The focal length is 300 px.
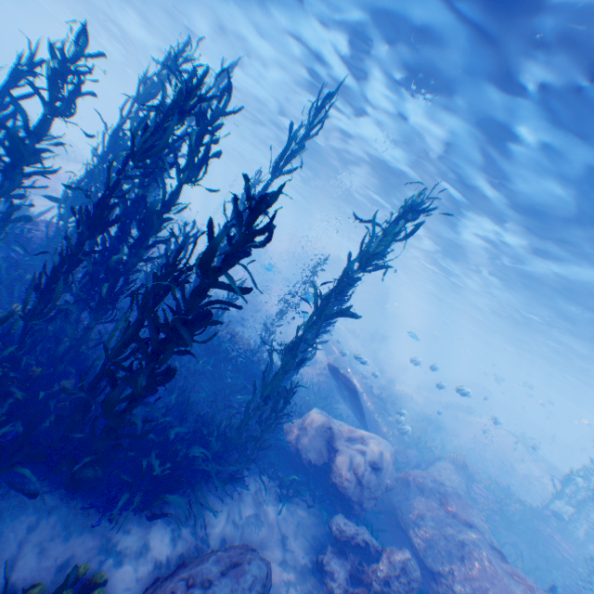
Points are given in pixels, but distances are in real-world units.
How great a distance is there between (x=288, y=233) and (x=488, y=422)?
139 feet

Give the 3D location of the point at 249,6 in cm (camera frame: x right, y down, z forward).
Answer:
(-203, -1229, 1259)

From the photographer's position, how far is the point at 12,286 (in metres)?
6.69

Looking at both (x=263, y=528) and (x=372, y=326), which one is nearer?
(x=263, y=528)

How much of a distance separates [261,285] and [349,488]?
2230 cm

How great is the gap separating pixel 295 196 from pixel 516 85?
115ft

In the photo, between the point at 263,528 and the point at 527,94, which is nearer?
the point at 263,528

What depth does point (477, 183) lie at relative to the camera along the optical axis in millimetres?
13633

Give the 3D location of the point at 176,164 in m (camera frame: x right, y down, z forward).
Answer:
(-2.24, -2.47, 5.54)

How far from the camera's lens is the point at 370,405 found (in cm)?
1577

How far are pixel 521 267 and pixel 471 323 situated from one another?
30.3 metres

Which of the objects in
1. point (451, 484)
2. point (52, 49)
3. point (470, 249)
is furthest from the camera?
point (470, 249)

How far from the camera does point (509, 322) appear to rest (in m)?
31.5

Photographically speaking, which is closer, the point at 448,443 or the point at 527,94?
the point at 527,94

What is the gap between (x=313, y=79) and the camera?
14.4 meters

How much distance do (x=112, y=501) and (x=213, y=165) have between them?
2937 inches

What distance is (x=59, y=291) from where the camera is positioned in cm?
455

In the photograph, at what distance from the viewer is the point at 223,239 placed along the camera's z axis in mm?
3807

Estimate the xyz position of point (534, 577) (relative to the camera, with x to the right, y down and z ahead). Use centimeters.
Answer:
(976, 1156, 1223)

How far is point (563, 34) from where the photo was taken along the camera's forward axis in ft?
22.3

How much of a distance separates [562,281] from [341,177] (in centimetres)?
1616

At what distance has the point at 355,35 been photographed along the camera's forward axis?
1046cm

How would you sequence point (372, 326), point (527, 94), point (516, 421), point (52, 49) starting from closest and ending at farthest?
point (52, 49) → point (527, 94) → point (372, 326) → point (516, 421)
